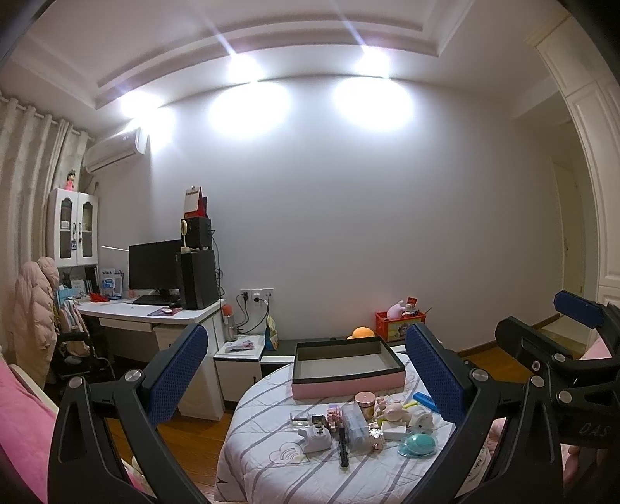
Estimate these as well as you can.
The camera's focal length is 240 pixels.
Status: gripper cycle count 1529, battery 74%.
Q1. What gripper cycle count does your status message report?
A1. 1529 cycles

Q2. Relative to the open pink box near 349,366, how far back does the spot at 225,380 sit? I need it in metres. Round it.
A2. 0.7 meters

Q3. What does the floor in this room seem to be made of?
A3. Wood or wood-look boards.

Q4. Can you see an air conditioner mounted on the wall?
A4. Yes, there is a white air conditioner high on the wall at the left.

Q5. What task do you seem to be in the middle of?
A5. I seem to be sorting the small items on the bed, probably to put them into the open box.

